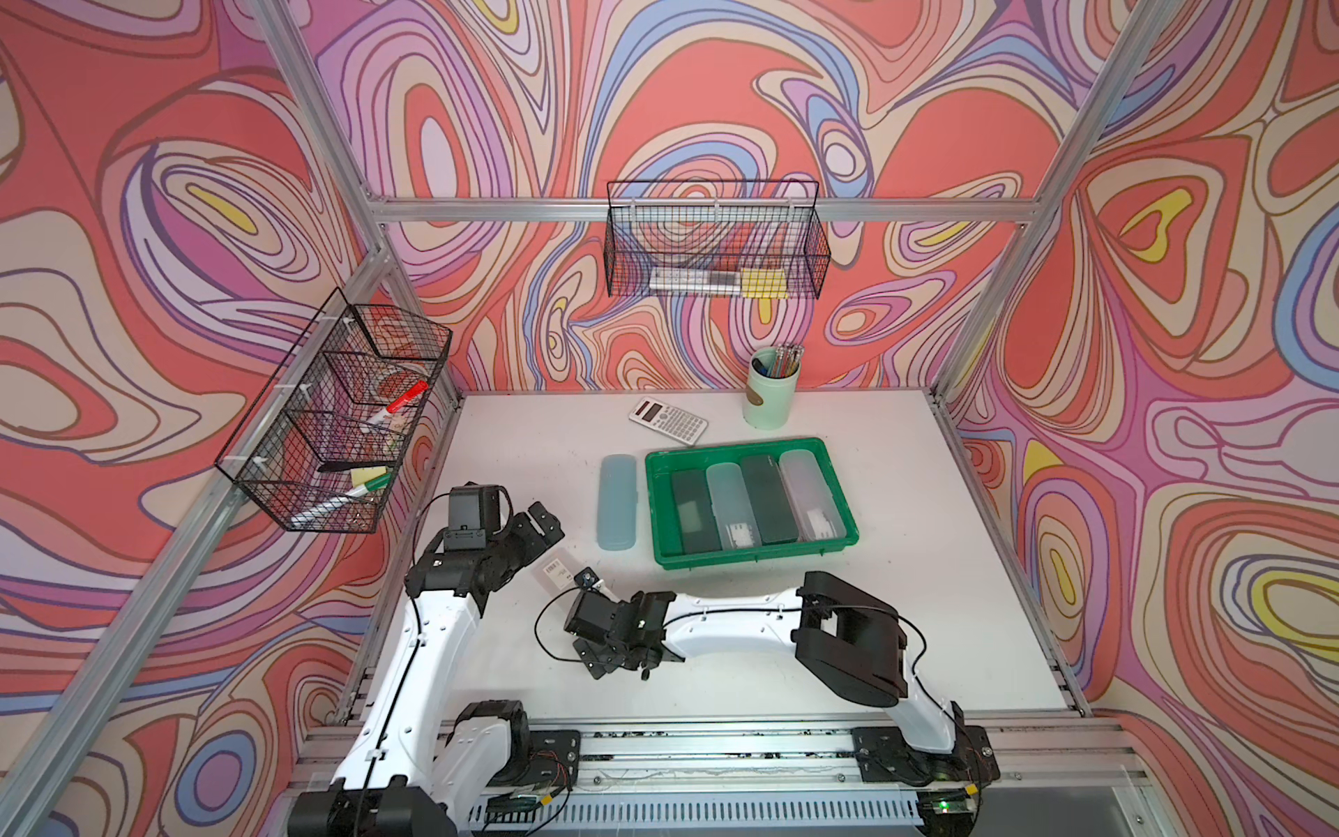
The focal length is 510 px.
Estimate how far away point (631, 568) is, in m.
0.933
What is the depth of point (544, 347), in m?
1.170
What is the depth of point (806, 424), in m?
1.180
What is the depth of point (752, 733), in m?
0.783
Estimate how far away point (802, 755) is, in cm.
76.5
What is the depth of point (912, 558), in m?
0.961
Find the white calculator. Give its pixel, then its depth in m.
(683, 426), 1.150 m
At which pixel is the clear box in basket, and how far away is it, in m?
(668, 280), 0.832 m
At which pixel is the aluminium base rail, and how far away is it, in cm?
(685, 783), 73.4 cm
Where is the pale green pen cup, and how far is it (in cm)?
(769, 402), 109.9 cm
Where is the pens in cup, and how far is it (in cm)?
(787, 358), 106.2 cm
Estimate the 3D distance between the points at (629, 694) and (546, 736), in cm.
14.3
